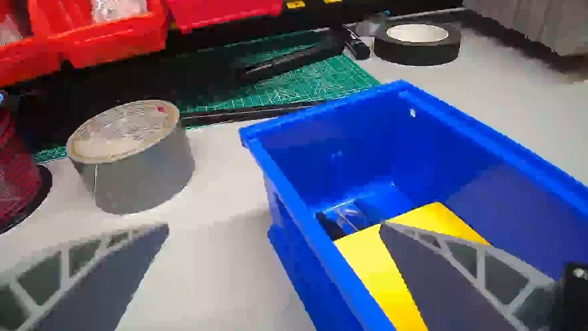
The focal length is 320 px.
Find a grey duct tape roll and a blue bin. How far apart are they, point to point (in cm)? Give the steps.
Grey duct tape roll: pixel (130, 155), depth ≈ 21.2 cm
Blue bin: pixel (393, 148), depth ≈ 20.5 cm
Gap in the image plane ≈ 17.1 cm
Depth gap = 21.2 - 20.5 = 0.7 cm
Straight-line distance = sqrt(gap in the image plane^2 + depth gap^2) = sqrt(17.1^2 + 0.7^2) = 17.1 cm
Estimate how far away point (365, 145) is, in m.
0.20
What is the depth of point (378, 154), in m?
0.20
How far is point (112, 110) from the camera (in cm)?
27.2
